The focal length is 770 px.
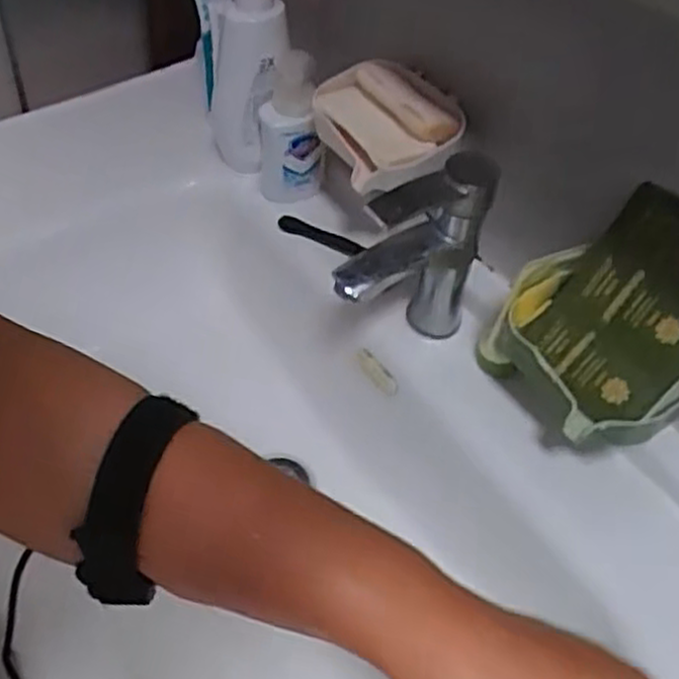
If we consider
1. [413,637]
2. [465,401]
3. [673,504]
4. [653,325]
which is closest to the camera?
[413,637]

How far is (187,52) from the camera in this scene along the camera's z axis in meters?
0.940

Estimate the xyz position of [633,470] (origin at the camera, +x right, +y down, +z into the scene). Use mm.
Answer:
(225, 99, 631)

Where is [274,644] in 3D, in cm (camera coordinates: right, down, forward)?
(-5.8, 26.5, 68.6)

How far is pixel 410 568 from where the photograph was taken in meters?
0.301

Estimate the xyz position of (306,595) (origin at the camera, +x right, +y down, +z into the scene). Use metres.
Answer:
(-0.013, 0.096, 0.297)

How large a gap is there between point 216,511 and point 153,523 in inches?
1.02

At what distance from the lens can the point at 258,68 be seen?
708mm

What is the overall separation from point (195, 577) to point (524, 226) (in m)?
0.452

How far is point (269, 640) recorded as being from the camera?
68.8cm

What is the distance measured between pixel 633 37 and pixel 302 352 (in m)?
0.433

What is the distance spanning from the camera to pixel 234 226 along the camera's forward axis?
2.662ft

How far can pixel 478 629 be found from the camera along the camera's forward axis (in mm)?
293

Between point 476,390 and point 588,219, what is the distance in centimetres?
17.2

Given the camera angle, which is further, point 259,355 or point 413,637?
point 259,355

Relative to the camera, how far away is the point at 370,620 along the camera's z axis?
0.288m

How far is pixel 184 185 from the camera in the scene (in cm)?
81.8

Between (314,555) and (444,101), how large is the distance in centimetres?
44.8

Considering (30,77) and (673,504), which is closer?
(673,504)

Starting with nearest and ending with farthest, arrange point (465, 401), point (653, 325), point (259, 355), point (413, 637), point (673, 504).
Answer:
point (413, 637)
point (653, 325)
point (673, 504)
point (465, 401)
point (259, 355)

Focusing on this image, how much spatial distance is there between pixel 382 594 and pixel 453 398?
416 millimetres

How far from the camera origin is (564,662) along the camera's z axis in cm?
29.9
